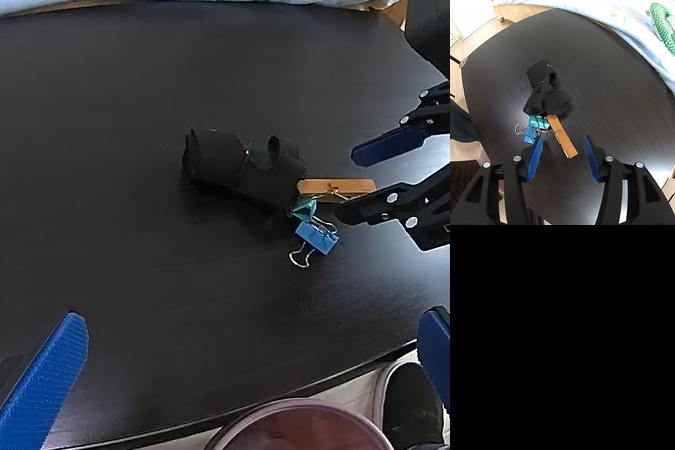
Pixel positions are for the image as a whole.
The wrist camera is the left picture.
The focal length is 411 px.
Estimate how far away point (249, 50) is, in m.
0.375
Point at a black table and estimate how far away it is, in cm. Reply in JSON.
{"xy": [47, 149], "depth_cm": 25.7}
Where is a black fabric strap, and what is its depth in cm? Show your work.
Pixel: (240, 166)
Opposite edges: (183, 151), (299, 182)
Apparent span = sqrt((299 - 183)^2 + (182 - 151)^2) = 120 px
Real span: about 7.5 cm
Depth = focal length * real span / apparent span = 411 * 7.5 / 120 = 25.7 cm
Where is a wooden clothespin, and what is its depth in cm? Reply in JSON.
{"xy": [337, 188], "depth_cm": 27.8}
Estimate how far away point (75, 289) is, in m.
0.208
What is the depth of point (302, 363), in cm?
21.3
